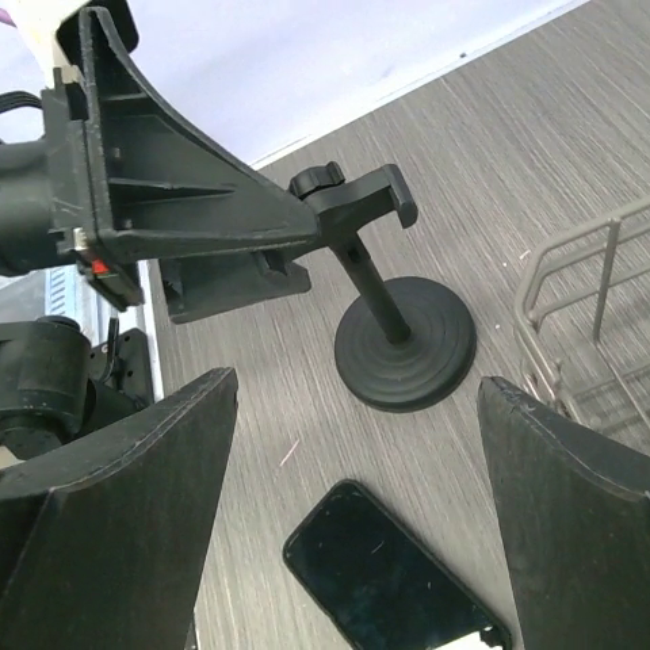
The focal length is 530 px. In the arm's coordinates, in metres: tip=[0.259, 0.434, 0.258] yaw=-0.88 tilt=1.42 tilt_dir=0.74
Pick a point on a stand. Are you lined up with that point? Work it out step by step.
Stand: at (406, 337)
Spot straight below the gripper: (465, 531)
Offset right in the picture ≈ -0.029 m
Offset up in the picture ≈ 0.137 m
Picture right, in the arm's axes = (cos(yaw), sin(yaw)) = (cos(-0.88), sin(-0.88)) = (0.637, -0.771)
Picture up, in the arm's axes = (-sin(yaw), cos(yaw)) = (0.771, 0.637)
Move = offset right * picture right + offset up * picture up = -0.029 * (0.637, -0.771) + 0.137 * (0.771, 0.637) = (0.087, 0.110) m
Goal = tip + move = (0.259, 0.434) + (0.087, 0.110) = (0.346, 0.544) m
Distance to move = sqrt(0.087^2 + 0.110^2) = 0.140 m
Lined up (within 0.02 m)? 0.140 >= 0.02, so no
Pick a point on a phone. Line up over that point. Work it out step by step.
Phone: at (392, 599)
Spot straight below the gripper: (465, 531)
Offset right in the picture ≈ -0.048 m
Offset up in the picture ≈ -0.039 m
Picture right, in the arm's axes = (cos(yaw), sin(yaw)) = (cos(-0.88), sin(-0.88)) = (0.637, -0.771)
Picture up, in the arm's axes = (-sin(yaw), cos(yaw)) = (0.771, 0.637)
Move = offset right * picture right + offset up * picture up = -0.048 * (0.637, -0.771) + (-0.039) * (0.771, 0.637) = (-0.061, 0.012) m
Goal = tip + move = (0.259, 0.434) + (-0.061, 0.012) = (0.198, 0.446) m
Distance to move = sqrt((-0.061)^2 + 0.012^2) = 0.062 m
Lined up to begin with (within 0.02 m)? 0.062 >= 0.02, so no
